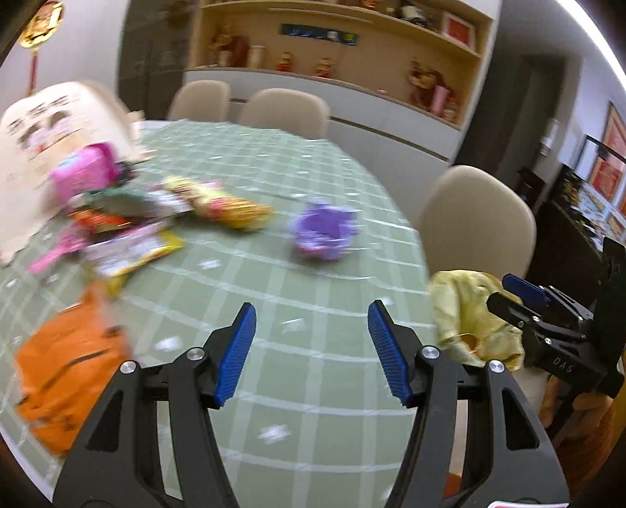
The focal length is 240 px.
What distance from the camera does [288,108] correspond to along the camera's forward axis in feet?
2.943

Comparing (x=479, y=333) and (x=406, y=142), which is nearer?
(x=479, y=333)

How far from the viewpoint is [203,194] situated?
274 millimetres

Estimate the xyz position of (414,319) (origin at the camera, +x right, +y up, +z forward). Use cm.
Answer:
(11.6, -7.9, 24.3)

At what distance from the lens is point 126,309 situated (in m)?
0.172

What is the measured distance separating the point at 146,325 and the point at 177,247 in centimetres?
10.1

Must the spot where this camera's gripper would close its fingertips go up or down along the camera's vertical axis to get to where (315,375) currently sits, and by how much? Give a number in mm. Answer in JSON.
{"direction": "down", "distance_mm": 68}

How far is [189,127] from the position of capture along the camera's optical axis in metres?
0.595

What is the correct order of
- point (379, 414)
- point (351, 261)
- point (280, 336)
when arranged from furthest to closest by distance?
point (351, 261), point (280, 336), point (379, 414)

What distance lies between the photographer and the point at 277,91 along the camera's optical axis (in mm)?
890

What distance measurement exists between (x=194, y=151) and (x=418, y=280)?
497 millimetres

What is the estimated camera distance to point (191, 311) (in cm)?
19.4

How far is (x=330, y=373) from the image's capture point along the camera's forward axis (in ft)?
0.590

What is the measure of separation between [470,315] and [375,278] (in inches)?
11.44

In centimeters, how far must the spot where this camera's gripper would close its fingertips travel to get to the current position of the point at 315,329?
9.0

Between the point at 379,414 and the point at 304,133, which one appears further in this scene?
the point at 304,133

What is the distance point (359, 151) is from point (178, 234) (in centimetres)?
114.6

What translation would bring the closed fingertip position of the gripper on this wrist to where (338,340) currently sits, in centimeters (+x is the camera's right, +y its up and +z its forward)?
(2.6, -4.8, 7.5)

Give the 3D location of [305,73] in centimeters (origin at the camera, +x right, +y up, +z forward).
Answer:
(-3.0, 108.8, 119.7)

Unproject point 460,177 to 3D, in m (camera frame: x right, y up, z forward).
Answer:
(0.407, 0.193, 0.540)

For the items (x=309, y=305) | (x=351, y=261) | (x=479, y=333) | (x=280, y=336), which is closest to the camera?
(x=280, y=336)

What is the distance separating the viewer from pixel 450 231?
580mm

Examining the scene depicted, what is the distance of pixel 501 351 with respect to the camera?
31.5 centimetres

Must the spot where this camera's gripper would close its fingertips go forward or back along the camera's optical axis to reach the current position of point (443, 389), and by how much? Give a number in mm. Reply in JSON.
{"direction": "back", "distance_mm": 78}

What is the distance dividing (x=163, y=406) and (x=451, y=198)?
0.702 m

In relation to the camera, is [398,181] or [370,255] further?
[398,181]

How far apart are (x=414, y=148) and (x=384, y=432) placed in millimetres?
1284
